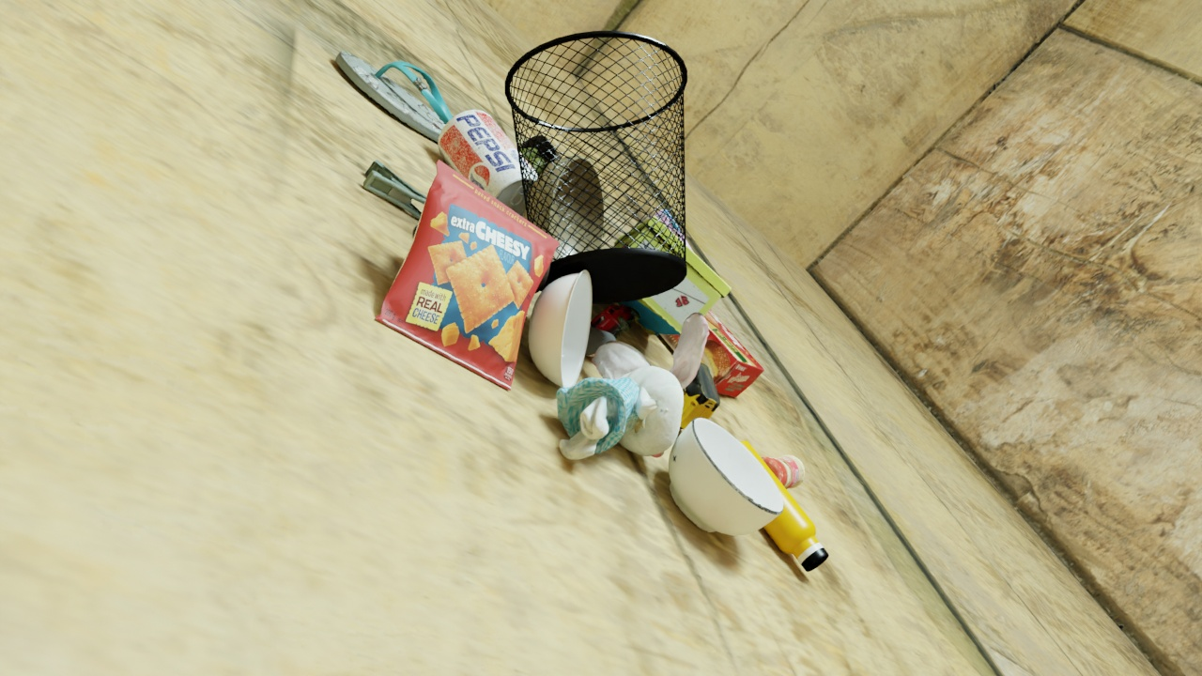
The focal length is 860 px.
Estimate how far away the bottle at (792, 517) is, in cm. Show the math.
Edges: (741, 441), (828, 555)
True size: about 14.8 cm
Size in the image = sqrt((828 - 741)^2 + (555 - 441)^2) = 143 px
Distance from the camera = focal length * true size / size in the image = 860 * 14.8 / 143 = 89.0 cm
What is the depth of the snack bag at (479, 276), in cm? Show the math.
Edges: (502, 202), (442, 355)
True size: about 13.3 cm
Size in the image = sqrt((502 - 442)^2 + (355 - 202)^2) = 164 px
Distance from the camera = focal length * true size / size in the image = 860 * 13.3 / 164 = 69.7 cm
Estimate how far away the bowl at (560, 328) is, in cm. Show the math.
Edges: (573, 273), (559, 386)
True size: about 10.2 cm
Size in the image = sqrt((573 - 559)^2 + (386 - 273)^2) = 114 px
Distance from the camera = focal length * true size / size in the image = 860 * 10.2 / 114 = 76.9 cm
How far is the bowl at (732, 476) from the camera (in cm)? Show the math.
Edges: (680, 432), (763, 527)
True size: about 11.5 cm
Size in the image = sqrt((763 - 680)^2 + (527 - 432)^2) = 126 px
Distance from the camera = focal length * true size / size in the image = 860 * 11.5 / 126 = 78.5 cm
